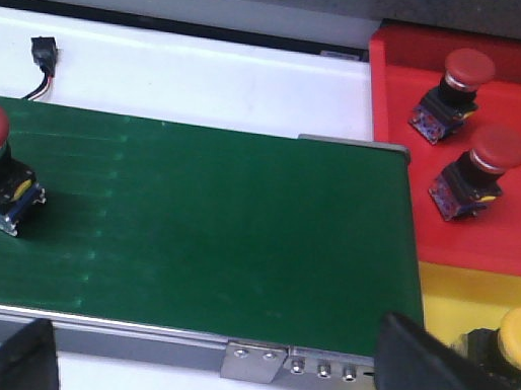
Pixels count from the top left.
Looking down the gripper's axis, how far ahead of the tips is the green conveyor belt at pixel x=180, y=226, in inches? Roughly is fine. 7
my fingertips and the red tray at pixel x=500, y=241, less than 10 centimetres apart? no
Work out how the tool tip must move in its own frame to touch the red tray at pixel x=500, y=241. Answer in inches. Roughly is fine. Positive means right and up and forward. 9, -3, 10
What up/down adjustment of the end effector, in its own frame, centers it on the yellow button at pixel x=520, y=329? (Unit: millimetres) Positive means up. -83
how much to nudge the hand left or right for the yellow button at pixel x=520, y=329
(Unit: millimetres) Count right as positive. 163
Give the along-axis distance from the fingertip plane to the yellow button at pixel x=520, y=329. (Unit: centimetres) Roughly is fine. 14
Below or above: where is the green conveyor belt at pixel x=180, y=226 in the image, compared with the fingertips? above
